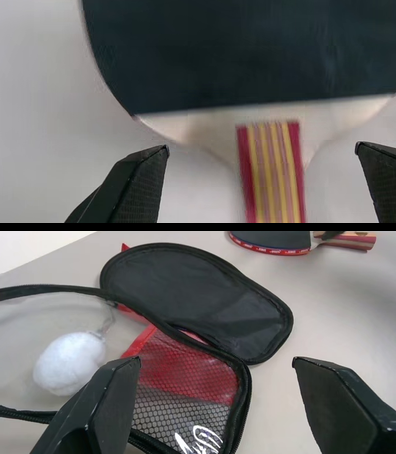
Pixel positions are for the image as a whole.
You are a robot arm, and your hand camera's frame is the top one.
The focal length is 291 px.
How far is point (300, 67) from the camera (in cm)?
14.4
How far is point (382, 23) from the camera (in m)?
0.15
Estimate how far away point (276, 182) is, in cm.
12.5
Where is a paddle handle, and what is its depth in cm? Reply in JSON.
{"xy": [274, 209], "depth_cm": 12.4}
